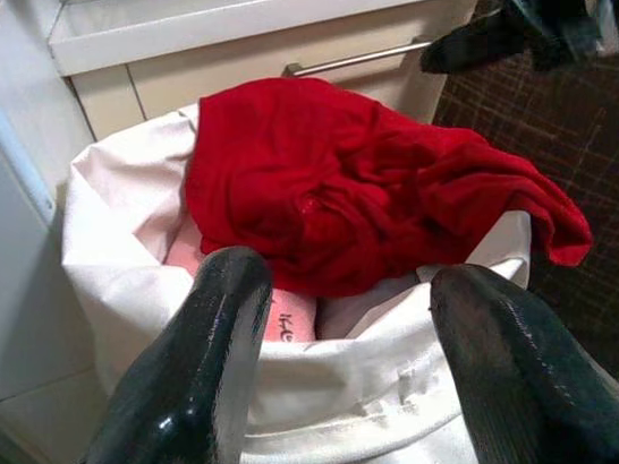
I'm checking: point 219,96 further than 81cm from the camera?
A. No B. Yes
A
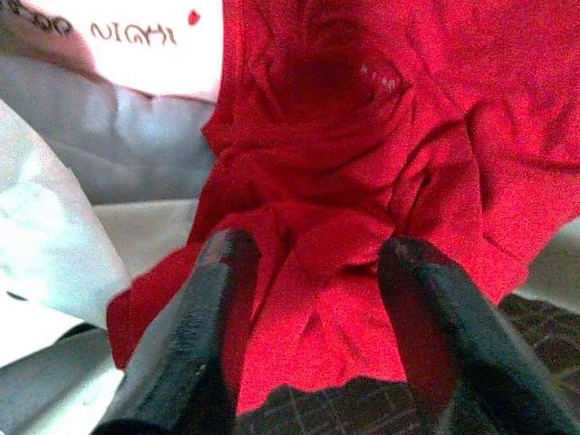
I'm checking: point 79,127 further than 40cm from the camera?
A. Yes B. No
B
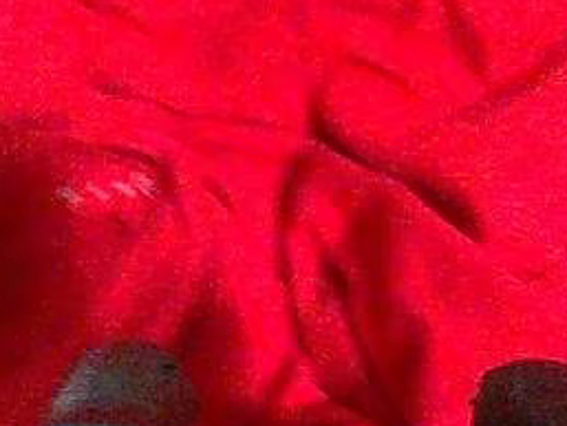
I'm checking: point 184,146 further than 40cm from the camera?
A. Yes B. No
B
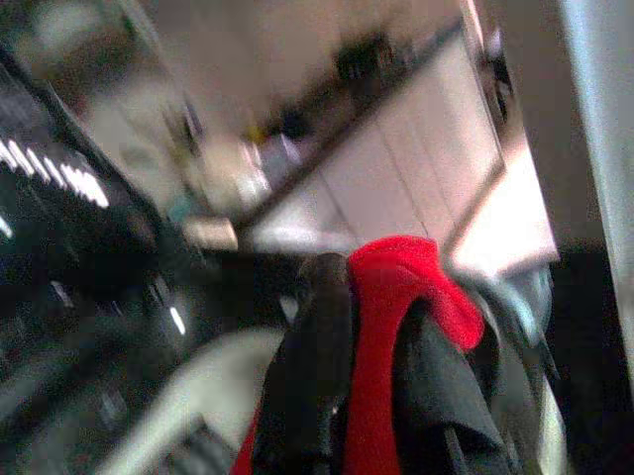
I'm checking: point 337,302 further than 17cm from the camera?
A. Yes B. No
B
